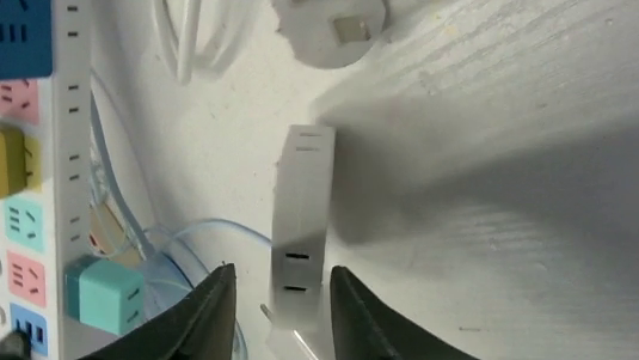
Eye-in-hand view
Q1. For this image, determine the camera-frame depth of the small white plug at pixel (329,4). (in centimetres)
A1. 13.2

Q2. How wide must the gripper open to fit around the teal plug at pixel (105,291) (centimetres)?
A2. 5.1

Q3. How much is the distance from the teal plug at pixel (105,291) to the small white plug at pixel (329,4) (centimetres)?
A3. 22.5

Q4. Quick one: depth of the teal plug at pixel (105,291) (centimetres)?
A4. 28.8

